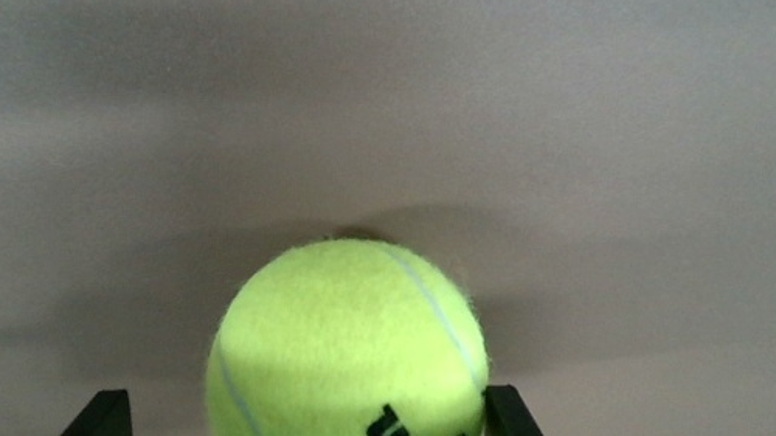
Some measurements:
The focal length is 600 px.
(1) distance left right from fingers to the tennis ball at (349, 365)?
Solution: Right by 1 centimetre
